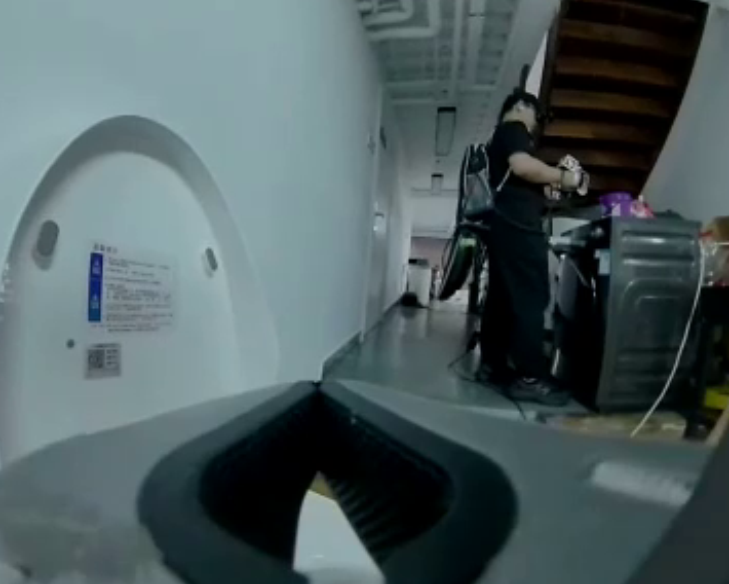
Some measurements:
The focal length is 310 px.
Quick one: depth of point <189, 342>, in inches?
16.5 in

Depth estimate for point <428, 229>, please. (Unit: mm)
4596 mm

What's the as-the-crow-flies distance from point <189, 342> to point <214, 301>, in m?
0.085 m

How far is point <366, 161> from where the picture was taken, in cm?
208.3 cm

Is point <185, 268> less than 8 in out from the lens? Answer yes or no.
no

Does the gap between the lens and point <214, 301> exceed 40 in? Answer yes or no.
no

